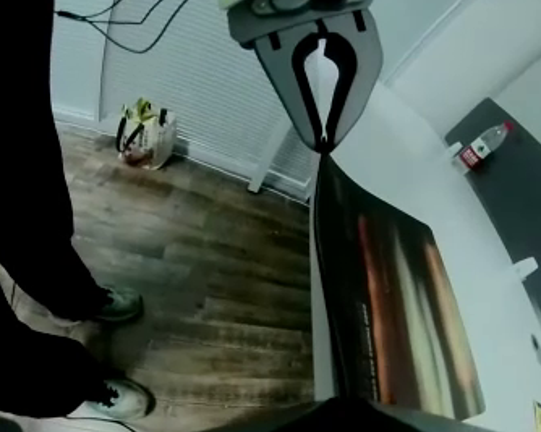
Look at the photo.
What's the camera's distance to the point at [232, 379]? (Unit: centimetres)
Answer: Approximately 74.6 cm
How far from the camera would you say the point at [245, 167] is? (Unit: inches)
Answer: Approximately 53.7 in
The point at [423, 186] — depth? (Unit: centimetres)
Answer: Approximately 38.7 cm
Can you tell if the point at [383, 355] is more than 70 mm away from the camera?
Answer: Yes
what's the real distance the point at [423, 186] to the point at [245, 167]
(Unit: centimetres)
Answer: Approximately 107.2 cm
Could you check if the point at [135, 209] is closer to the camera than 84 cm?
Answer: No
